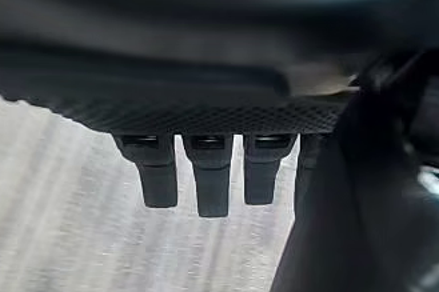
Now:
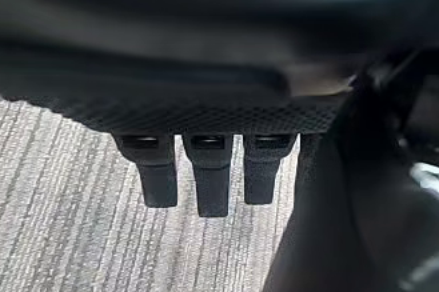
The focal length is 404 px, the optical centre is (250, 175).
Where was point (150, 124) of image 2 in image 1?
on the gripper
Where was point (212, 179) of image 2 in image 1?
on the gripper
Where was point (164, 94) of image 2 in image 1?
on the gripper
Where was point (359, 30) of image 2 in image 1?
on the gripper
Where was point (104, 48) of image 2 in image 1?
on the gripper
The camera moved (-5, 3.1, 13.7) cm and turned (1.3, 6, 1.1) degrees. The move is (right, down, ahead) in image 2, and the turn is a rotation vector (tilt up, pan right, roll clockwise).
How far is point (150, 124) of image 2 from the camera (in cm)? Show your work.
In image 1: it moves with the camera, so can't triangulate
Estimated depth ≈ 8.9 cm
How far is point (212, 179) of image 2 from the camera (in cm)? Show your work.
In image 1: it moves with the camera, so can't triangulate
Estimated depth ≈ 15.5 cm
